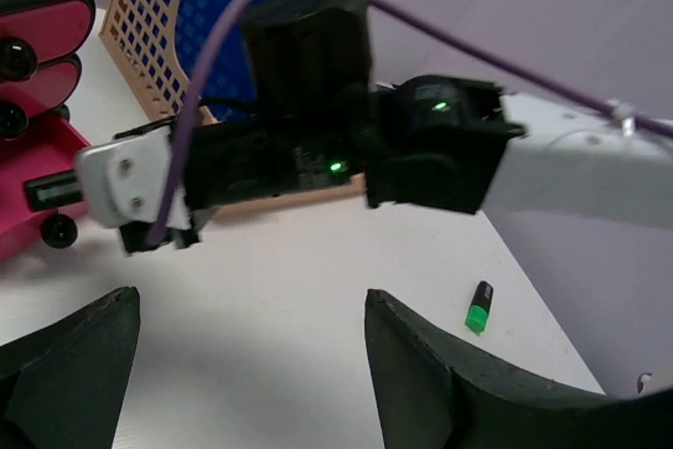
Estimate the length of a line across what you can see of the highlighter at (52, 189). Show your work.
Real size: about 2.3 cm
Edges: (49, 175), (56, 206)
Size in pixels = sqrt((56 - 49)^2 + (206 - 175)^2) = 32 px
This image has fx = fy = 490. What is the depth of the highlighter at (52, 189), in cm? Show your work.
Depth = focal length * real size / size in pixels = 490 * 2.3 / 32 = 35.2 cm
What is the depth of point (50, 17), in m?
0.360
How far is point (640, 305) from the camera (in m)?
0.737
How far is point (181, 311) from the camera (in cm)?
46.6
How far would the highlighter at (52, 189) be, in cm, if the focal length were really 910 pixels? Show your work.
Depth = focal length * real size / size in pixels = 910 * 2.3 / 32 = 65.4 cm
